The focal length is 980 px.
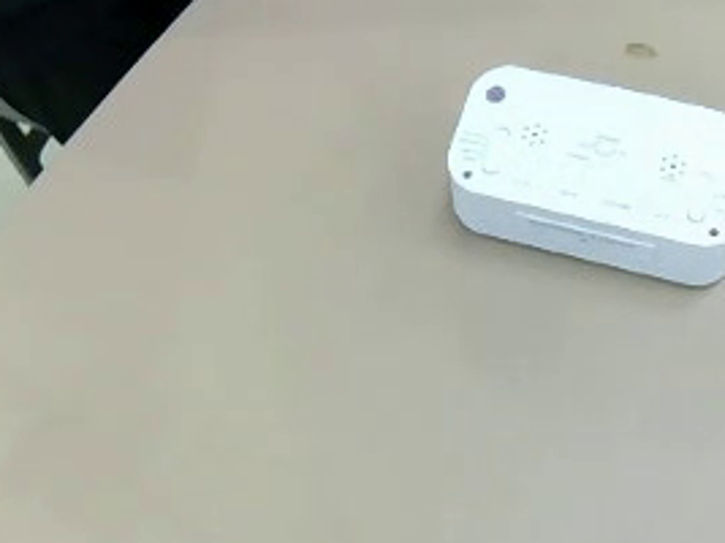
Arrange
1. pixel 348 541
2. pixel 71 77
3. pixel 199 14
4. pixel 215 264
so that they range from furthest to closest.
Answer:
1. pixel 71 77
2. pixel 199 14
3. pixel 215 264
4. pixel 348 541

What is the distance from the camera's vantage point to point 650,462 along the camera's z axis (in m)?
0.417

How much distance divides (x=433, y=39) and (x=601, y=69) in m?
0.093

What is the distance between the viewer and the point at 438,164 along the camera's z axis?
496mm

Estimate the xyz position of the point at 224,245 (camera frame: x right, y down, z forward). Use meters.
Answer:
(-0.071, -0.014, 0.500)

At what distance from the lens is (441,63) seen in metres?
0.519

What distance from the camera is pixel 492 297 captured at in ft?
1.515

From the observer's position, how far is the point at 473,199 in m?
0.442

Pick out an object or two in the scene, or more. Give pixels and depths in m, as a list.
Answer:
- white block (604, 175): 0.425 m

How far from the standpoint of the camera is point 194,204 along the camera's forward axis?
1.684 ft

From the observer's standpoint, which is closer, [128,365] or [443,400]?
[443,400]

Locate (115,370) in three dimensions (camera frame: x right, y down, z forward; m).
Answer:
(-0.125, 0.049, 0.484)

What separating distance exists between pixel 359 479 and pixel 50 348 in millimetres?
181

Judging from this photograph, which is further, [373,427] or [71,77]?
[71,77]

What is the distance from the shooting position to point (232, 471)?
0.452m

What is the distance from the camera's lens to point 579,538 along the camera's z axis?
1.344 feet

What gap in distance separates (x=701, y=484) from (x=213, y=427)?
22.9cm

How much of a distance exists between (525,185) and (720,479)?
157 mm
